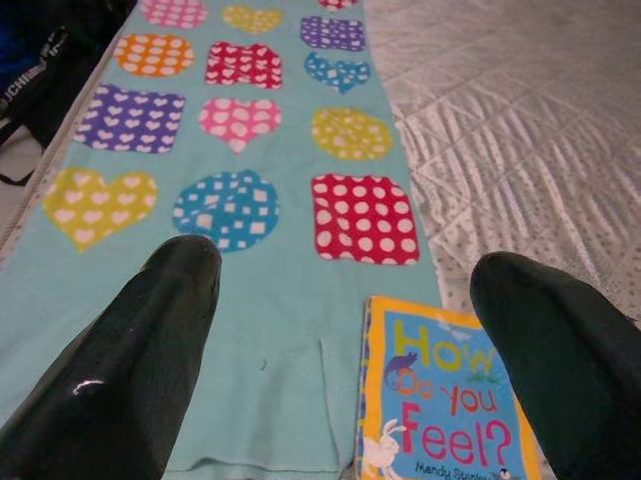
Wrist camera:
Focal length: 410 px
distance between the surface at 161,256 and the surface at 258,273:
14.9in.
the surface at 563,244 camera distance:
22.1in.
depth at the surface at 539,360:
3.0in.
the surface at 20,125 distance from the surface at 589,354:
54.2in.
